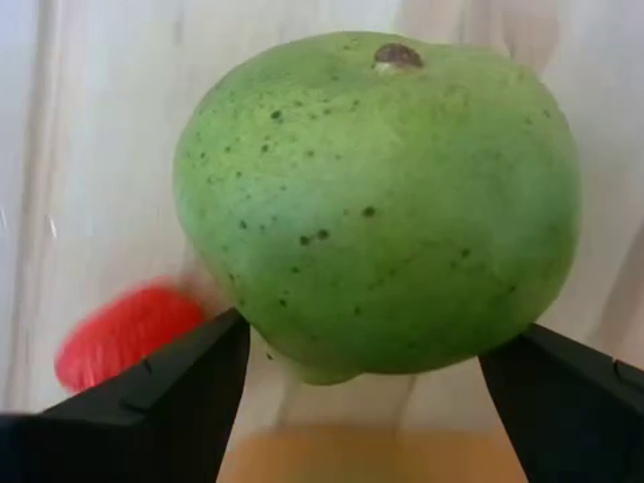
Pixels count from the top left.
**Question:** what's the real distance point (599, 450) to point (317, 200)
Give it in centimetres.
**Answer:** 6

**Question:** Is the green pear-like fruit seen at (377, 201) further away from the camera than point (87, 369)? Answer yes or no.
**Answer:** No.

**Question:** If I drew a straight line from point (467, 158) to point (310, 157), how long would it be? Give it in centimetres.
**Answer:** 2

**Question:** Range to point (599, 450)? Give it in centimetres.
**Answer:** 7

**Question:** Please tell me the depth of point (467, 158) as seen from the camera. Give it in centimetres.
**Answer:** 6

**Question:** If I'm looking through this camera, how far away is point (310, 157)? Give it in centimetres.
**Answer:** 6

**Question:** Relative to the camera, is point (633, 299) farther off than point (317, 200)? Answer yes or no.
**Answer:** Yes.

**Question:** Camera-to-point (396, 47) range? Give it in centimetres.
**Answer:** 7

